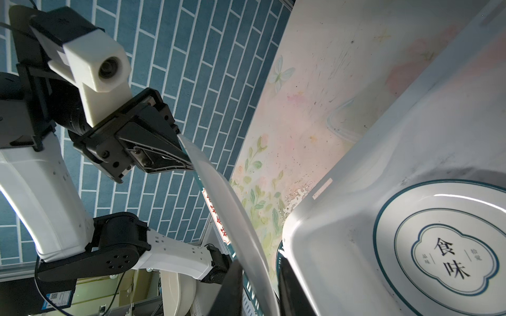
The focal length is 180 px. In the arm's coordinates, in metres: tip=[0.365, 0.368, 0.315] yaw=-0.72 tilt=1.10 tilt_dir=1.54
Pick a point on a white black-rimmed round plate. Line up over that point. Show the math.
White black-rimmed round plate: at (440, 236)
Where the gripper would land: (255, 267)
Gap right in the image ≈ 0.037 m
Gap up in the image ≈ 0.002 m
Image right, in the arm's axes = (cos(yaw), sin(yaw)) = (cos(-0.72), sin(-0.72)) = (0.752, -0.659)
Image up, in the arm's axes = (-sin(yaw), cos(yaw)) = (0.659, 0.752)
Move = gap right * image right + gap up * image up = 0.037 * (0.752, -0.659) + 0.002 * (0.659, 0.752) = (0.029, -0.023) m
Goal = tip + move = (0.365, 0.368) + (0.029, -0.023) = (0.394, 0.345) m
Length of the move = sqrt(0.029^2 + (-0.023)^2) = 0.037 m
Already lined up (within 0.02 m)? 0.037 >= 0.02, so no
